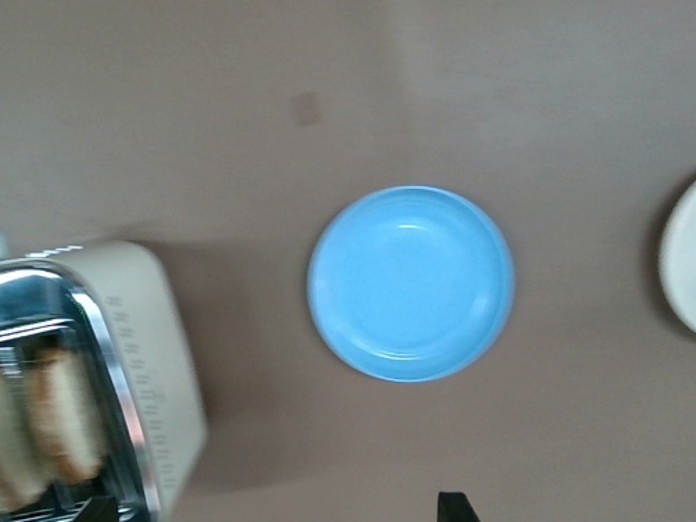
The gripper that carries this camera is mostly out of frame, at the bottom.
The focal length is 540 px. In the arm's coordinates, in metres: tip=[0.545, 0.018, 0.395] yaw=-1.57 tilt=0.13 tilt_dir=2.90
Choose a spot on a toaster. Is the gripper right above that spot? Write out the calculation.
Toaster: at (97, 303)
Where the gripper would land: (317, 284)
Error right in the image ≈ -0.155 m
Error up in the image ≈ 0.016 m, after correcting for the viewing angle (in raw pixels, the point is below the landing spot)
Image right, in the arm's axes = (cos(yaw), sin(yaw)) = (cos(-1.57), sin(-1.57)) = (0.001, -1.000)
Image up, in the arm's axes = (-sin(yaw), cos(yaw)) = (1.000, 0.001)
Move = error right · image right + error up · image up = -0.155 · (0.001, -1.000) + 0.016 · (1.000, 0.001) = (0.016, 0.155) m
New position = tip + move = (0.545, 0.018) + (0.016, 0.155) = (0.561, 0.173) m
Distance to move = √(0.016² + 0.155²) = 0.156 m
Lined up (within 0.02 m)? 0.156 ≥ 0.02, so no
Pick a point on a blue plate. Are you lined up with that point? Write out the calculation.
Blue plate: at (412, 268)
Where the gripper would land: (317, 284)
Error right in the image ≈ 0.096 m
Error up in the image ≈ 0.012 m
Image right, in the arm's axes = (cos(yaw), sin(yaw)) = (cos(-1.57), sin(-1.57)) = (0.001, -1.000)
Image up, in the arm's axes = (-sin(yaw), cos(yaw)) = (1.000, 0.001)
Move = error right · image right + error up · image up = 0.096 · (0.001, -1.000) + 0.012 · (1.000, 0.001) = (0.012, -0.096) m
New position = tip + move = (0.545, 0.018) + (0.012, -0.096) = (0.557, -0.078) m
Distance to move = √(0.012² + (-0.096)²) = 0.097 m
Lined up (within 0.02 m)? 0.097 ≥ 0.02, so no
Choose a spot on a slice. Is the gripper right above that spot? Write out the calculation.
Slice: at (4, 471)
Where the gripper would land: (317, 284)
Error right in the image ≈ -0.210 m
Error up in the image ≈ -0.091 m
Image right, in the arm's axes = (cos(yaw), sin(yaw)) = (cos(-1.57), sin(-1.57)) = (0.001, -1.000)
Image up, in the arm's axes = (-sin(yaw), cos(yaw)) = (1.000, 0.001)
Move = error right · image right + error up · image up = -0.210 · (0.001, -1.000) + (-0.091) · (1.000, 0.001) = (-0.091, 0.210) m
New position = tip + move = (0.545, 0.018) + (-0.091, 0.210) = (0.454, 0.228) m
Distance to move = √((-0.091)² + 0.210²) = 0.229 m
Lined up (within 0.02 m)? 0.229 ≥ 0.02, so no
